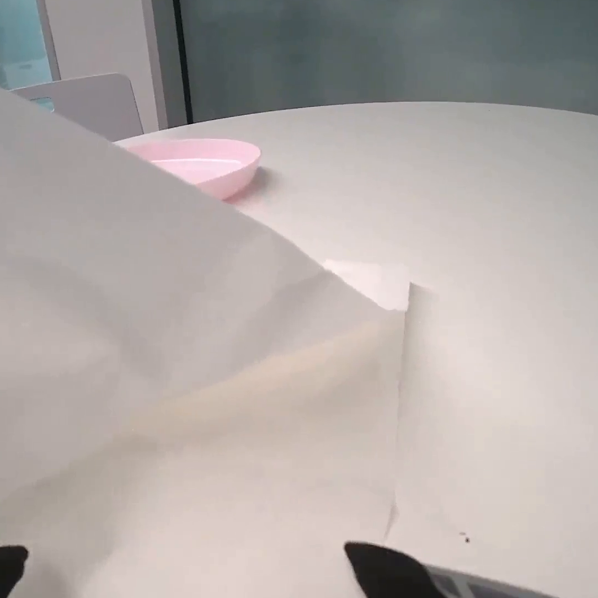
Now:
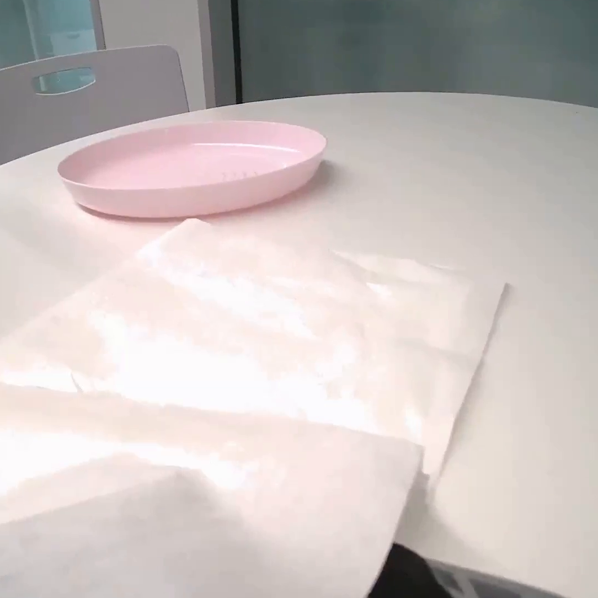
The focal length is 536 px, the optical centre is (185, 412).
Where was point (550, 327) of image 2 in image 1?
[438, 282]
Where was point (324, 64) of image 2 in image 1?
[267, 81]
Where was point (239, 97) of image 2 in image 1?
[191, 116]
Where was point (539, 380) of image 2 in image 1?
[424, 319]
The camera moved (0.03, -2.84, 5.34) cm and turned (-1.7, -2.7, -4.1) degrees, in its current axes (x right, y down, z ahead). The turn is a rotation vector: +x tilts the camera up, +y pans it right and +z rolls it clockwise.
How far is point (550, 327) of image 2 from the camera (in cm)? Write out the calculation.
In image 1: (438, 282)
Lens distortion: too large to triangulate
Depth ≈ 18.8 cm
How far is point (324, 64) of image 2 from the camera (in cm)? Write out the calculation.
In image 1: (267, 81)
Lens distortion: too large to triangulate
Depth ≈ 97.9 cm
